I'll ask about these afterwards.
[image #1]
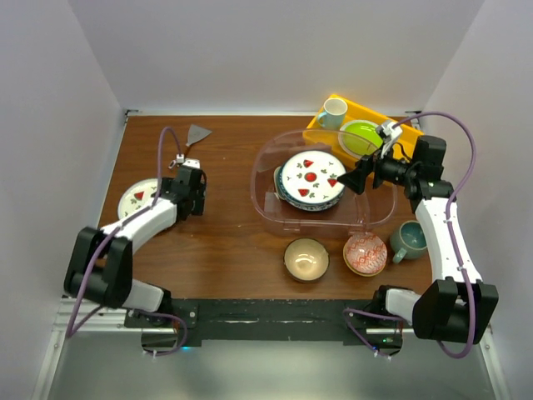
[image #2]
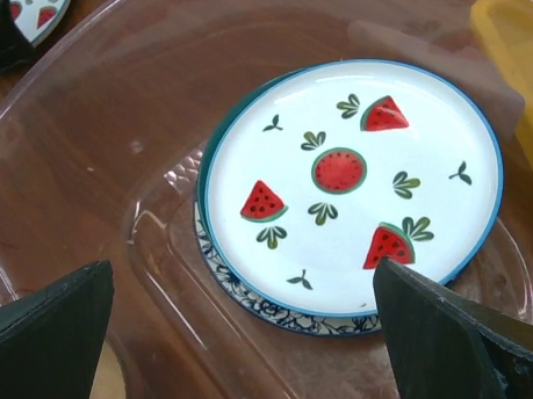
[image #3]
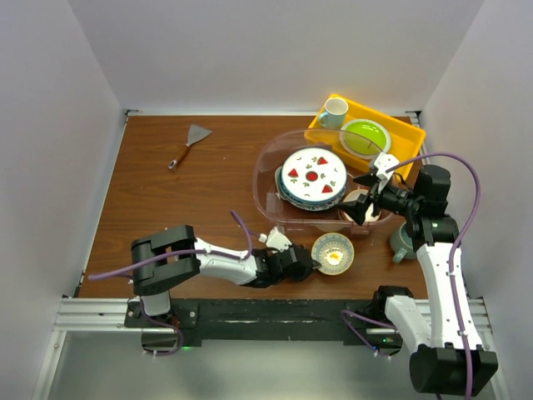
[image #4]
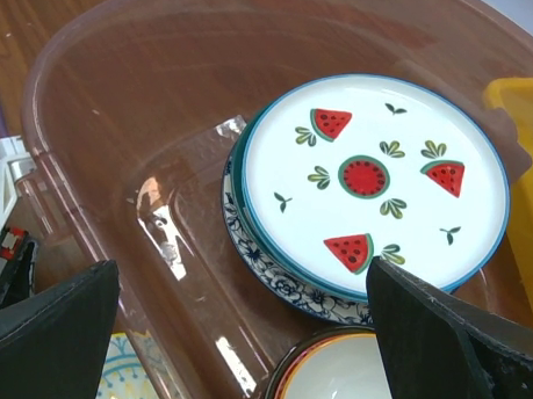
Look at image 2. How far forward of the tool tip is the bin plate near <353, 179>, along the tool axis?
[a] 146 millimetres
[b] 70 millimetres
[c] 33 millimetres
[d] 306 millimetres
a
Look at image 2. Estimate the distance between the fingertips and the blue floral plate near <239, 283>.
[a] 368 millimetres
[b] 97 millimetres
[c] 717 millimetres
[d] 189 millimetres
d
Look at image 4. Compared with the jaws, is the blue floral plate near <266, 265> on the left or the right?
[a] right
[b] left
a
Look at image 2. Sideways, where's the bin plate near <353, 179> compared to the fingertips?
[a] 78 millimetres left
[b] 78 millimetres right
b
